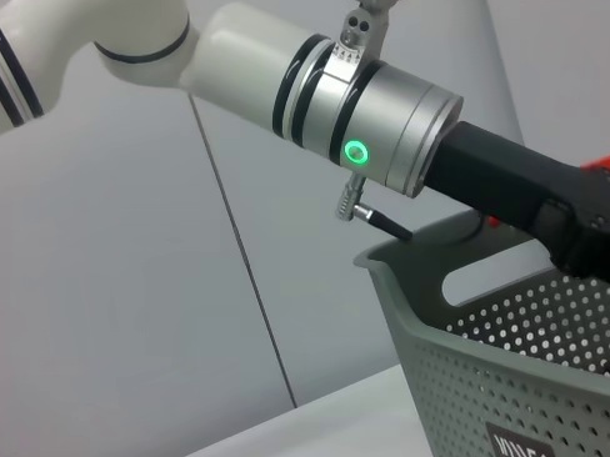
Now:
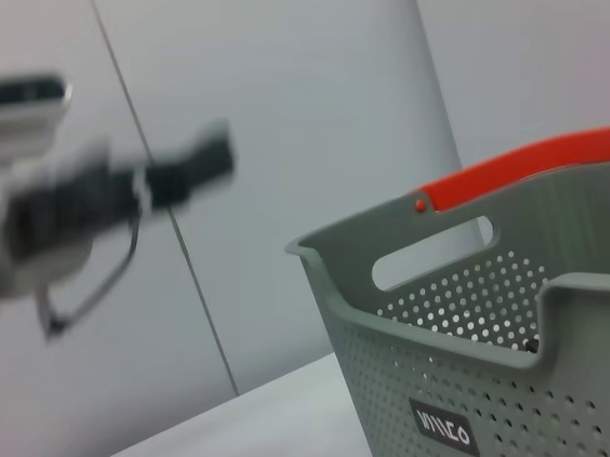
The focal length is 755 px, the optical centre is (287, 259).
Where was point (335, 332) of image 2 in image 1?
[405, 349]
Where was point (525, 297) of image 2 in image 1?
[604, 316]
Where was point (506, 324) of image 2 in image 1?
[584, 343]
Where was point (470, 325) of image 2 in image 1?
[545, 343]
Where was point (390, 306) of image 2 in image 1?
[461, 322]
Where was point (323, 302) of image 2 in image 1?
[393, 318]
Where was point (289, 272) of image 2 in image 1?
[351, 284]
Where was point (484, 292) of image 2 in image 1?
[560, 310]
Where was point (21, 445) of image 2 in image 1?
[83, 450]
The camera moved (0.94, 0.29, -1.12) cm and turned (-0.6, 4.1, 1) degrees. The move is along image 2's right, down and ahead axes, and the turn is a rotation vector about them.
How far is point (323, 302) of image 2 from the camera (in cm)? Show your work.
Same point in image 1: (393, 318)
Lens distortion: small
With the camera's turn undone = (393, 318) rotated by (0.6, -4.1, -1) degrees = (339, 308)
Shift in x = 339 − 323 = 16 px
Pixels from centre = 339 − 287 = 52 px
Depth = (focal length × move right − pixels from centre × move ahead) / shift = (755 × 0.94 − 52 × (-1.12)) / 16 = (709.7 − (-58.24)) / 16 = 767.94 / 16 = 48.0 cm
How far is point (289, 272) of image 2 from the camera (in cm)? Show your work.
Same point in image 1: (351, 284)
Lens distortion: small
With the camera's turn undone = (351, 284) rotated by (0.6, -4.1, -1) degrees = (297, 275)
Shift in x = 297 − 289 = 8 px, too small to triangulate
Depth by eye ≈ 90.7 cm
